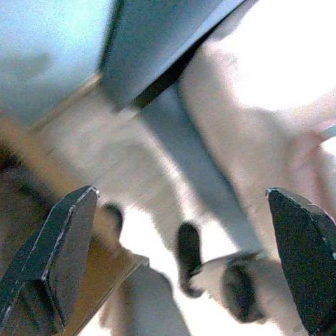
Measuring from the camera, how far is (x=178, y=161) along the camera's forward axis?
68.4cm

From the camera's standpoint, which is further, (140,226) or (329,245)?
(140,226)

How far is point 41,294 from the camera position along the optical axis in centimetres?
6.7

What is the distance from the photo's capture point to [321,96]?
1.125 ft

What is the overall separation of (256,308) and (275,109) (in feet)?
0.814

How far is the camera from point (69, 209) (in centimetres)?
8.4

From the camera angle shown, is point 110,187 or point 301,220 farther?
point 110,187

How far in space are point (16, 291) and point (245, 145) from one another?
0.417 meters

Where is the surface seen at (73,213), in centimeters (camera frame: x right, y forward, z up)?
(-2.8, 8.3, -1.3)

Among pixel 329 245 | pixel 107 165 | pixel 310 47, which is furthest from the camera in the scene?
pixel 107 165

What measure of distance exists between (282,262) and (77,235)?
7.0 cm

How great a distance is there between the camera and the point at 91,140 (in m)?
0.782

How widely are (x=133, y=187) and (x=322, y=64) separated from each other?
58.4 cm

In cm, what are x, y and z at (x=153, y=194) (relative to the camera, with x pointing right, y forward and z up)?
(-4.4, 84.2, -7.7)

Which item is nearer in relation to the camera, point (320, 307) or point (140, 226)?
point (320, 307)

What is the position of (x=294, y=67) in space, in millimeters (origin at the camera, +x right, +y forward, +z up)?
(160, 360, 127)

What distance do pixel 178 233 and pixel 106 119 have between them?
0.373 metres

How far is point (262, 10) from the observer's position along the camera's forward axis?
385 mm

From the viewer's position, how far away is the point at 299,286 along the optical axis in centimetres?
8.7

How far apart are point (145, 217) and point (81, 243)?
75.0 cm

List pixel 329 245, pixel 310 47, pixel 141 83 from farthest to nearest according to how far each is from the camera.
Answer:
pixel 141 83, pixel 310 47, pixel 329 245

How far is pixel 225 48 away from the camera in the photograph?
1.331 ft

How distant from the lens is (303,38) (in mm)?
359
